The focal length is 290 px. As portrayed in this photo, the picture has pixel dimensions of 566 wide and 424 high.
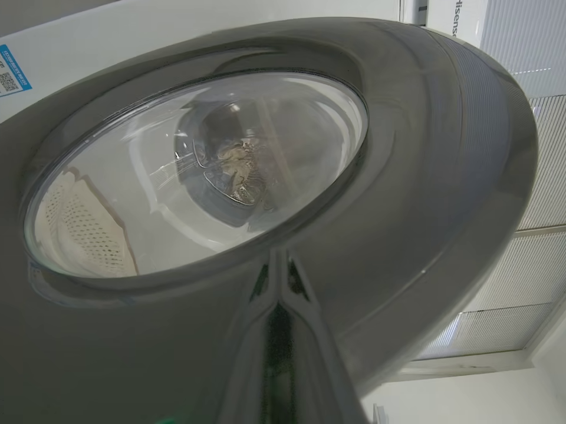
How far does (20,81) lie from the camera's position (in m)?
0.44

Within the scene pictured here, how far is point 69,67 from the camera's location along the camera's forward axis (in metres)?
0.42

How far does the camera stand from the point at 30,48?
0.40 meters

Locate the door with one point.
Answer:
(428, 176)

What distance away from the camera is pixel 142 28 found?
0.38 metres

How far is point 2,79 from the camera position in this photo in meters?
0.44

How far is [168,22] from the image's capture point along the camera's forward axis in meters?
0.37

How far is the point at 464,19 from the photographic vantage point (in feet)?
1.24
